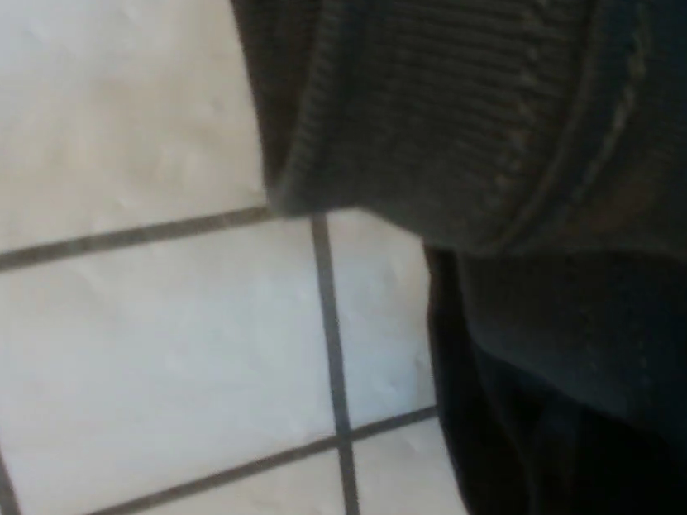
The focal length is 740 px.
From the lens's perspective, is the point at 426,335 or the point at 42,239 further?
the point at 426,335

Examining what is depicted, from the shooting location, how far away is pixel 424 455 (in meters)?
0.12

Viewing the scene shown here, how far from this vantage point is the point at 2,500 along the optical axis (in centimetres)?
10.1

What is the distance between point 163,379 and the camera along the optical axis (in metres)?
0.10

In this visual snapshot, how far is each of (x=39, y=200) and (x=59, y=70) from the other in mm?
15

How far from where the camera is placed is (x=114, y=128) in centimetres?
9.1

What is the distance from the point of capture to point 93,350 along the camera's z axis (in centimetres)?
9.9

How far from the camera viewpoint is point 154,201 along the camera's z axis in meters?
0.10

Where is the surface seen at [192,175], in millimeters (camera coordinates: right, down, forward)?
(-19, -10, 95)

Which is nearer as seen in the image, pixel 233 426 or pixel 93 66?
pixel 93 66

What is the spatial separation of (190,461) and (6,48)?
0.06 m

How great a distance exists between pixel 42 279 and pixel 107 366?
14mm

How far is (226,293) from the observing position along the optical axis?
0.10 m

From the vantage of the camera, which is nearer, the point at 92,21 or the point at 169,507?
the point at 92,21

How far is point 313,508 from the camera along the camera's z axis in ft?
0.39

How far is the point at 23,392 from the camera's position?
9.7 centimetres

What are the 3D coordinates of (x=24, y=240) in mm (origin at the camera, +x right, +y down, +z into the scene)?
(-38, -2, 92)

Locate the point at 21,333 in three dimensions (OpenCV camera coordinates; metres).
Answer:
(-0.039, 0.009, 0.095)

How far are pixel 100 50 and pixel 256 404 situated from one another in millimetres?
52
